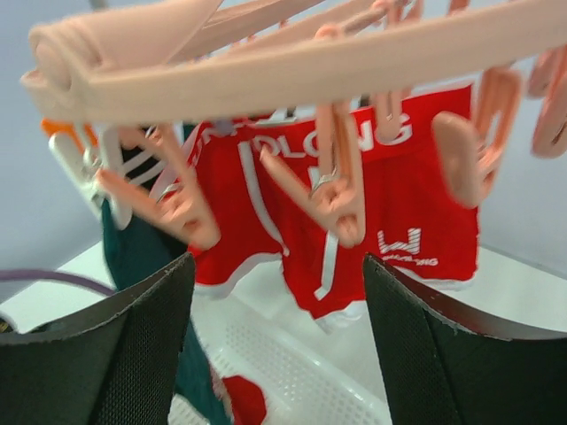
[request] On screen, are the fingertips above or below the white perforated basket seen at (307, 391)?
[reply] above
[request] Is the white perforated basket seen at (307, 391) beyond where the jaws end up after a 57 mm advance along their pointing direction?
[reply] no
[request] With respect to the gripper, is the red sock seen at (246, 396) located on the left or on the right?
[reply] left
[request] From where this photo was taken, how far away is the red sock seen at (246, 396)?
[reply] 458 mm
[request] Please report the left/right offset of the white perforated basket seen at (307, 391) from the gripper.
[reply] right: 34 mm
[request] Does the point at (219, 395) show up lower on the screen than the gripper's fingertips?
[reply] yes
